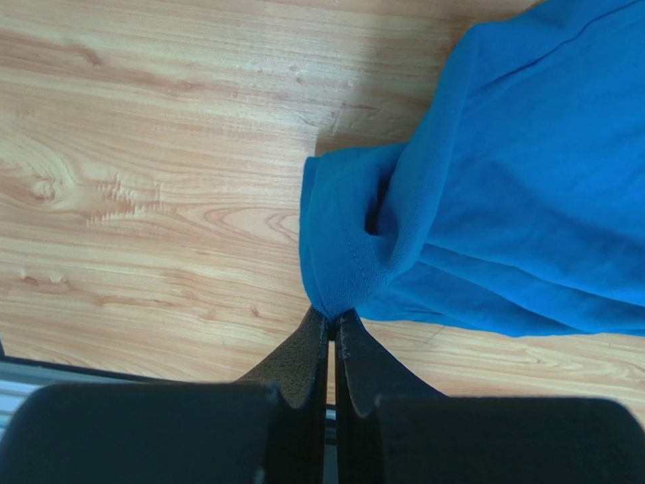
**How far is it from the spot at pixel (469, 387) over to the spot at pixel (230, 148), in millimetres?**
264 mm

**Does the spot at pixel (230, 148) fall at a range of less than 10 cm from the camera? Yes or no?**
no

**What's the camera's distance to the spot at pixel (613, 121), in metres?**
0.244 m

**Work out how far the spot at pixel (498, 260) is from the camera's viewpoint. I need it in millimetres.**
265 mm

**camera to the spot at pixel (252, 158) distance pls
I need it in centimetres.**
27.7 cm

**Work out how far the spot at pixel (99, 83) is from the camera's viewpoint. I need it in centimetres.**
26.4 cm

